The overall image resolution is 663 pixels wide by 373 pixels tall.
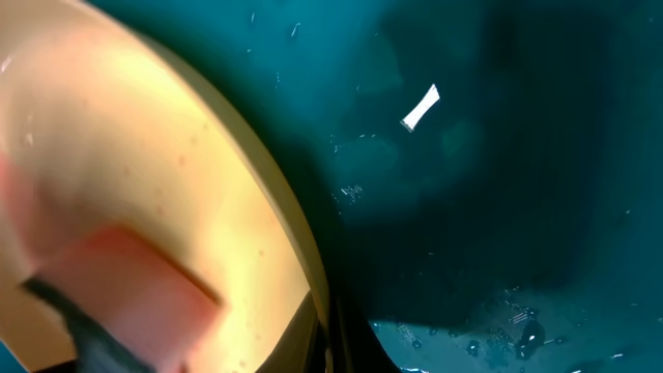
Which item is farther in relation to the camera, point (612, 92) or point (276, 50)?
point (276, 50)

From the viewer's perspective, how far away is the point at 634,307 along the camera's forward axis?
2.76 inches

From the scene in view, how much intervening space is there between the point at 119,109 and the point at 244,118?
0.148ft

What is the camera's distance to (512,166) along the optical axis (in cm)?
7.0

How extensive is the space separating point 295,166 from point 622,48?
0.071 m

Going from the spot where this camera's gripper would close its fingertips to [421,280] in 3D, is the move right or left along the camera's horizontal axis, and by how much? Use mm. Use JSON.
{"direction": "right", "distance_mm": 24}

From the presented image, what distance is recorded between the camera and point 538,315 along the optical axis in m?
0.078

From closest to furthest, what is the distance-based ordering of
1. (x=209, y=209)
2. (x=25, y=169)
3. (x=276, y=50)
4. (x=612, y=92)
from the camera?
(x=612, y=92) < (x=276, y=50) < (x=209, y=209) < (x=25, y=169)

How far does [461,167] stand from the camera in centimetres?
7.4

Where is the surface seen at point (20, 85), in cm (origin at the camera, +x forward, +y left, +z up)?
(11.9, 11.1, 3.6)

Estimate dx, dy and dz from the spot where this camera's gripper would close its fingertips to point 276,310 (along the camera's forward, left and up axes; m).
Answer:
(0.010, 0.016, -0.004)

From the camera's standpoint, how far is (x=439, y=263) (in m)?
0.084

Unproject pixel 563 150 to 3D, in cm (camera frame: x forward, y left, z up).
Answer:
(6.6, -4.7, 0.7)

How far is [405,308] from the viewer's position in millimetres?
91

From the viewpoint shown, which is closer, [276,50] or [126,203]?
[276,50]

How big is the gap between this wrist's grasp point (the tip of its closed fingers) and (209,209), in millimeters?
46

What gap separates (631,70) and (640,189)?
0.022 meters

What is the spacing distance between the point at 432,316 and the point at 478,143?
0.047 metres

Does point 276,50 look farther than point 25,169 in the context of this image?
No

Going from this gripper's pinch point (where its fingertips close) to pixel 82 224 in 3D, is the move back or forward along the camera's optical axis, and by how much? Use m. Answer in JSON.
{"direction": "forward", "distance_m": 0.036}

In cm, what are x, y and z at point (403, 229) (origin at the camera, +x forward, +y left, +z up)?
(8.4, -1.9, -1.1)

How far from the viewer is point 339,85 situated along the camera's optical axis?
0.256ft

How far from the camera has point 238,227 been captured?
101 mm

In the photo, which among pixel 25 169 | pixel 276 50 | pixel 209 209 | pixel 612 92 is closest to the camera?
pixel 612 92

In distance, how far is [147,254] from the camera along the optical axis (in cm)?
11.5

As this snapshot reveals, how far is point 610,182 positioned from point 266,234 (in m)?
0.081

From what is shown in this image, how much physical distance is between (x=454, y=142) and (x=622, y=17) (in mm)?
34
